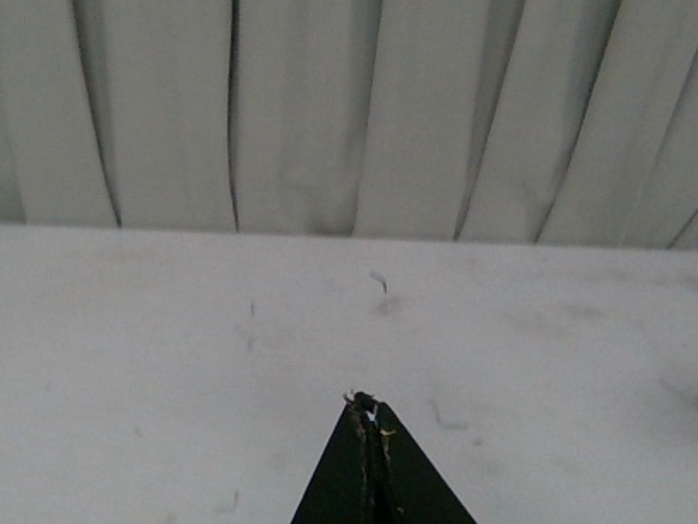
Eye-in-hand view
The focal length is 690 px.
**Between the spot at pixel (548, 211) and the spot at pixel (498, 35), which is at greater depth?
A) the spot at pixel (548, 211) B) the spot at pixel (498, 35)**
A) the spot at pixel (548, 211)

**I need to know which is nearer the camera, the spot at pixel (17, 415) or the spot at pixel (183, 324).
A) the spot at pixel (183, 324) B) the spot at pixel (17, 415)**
B) the spot at pixel (17, 415)

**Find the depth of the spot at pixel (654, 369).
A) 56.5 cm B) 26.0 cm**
A) 56.5 cm

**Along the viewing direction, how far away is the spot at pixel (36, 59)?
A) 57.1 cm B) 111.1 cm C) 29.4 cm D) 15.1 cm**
A) 57.1 cm

